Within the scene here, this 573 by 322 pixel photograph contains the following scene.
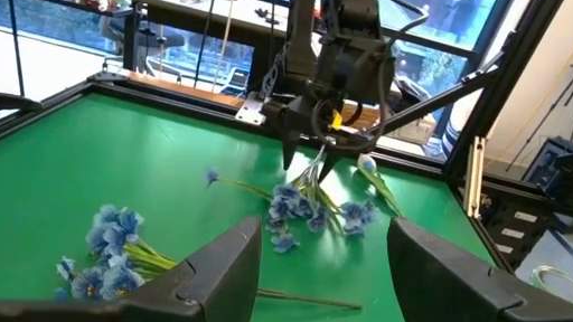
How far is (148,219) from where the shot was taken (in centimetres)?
42.3

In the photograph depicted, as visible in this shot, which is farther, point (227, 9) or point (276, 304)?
point (227, 9)

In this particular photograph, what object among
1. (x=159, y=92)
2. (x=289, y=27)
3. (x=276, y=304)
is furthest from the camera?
(x=159, y=92)

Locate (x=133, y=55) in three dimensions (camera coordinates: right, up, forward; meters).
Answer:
(-0.918, 0.634, 2.180)

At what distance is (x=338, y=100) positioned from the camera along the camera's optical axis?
1.594 ft

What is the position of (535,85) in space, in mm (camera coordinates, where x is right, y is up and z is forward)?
(2092, 634, 3041)

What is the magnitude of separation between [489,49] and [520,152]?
3.241 feet

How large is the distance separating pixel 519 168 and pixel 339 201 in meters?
3.498

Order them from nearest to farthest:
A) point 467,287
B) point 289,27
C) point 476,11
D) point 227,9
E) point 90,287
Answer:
point 467,287, point 90,287, point 289,27, point 227,9, point 476,11

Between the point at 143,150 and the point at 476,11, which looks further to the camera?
the point at 476,11

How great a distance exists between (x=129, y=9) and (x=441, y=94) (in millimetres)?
1725

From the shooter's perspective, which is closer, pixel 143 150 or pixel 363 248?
pixel 363 248

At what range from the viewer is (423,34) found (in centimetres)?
328.6

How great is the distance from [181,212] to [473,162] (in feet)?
1.715

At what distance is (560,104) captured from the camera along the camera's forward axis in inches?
120.82

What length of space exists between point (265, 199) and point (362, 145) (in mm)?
155

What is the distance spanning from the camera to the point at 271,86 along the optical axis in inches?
26.04

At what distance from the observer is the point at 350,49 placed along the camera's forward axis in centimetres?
46.7

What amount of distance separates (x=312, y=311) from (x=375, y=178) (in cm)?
31.3

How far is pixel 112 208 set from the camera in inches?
15.00

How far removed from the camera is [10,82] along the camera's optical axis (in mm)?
2505

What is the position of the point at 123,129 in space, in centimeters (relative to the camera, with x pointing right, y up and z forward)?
(-26.6, 5.2, 59.1)

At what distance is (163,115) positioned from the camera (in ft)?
2.190
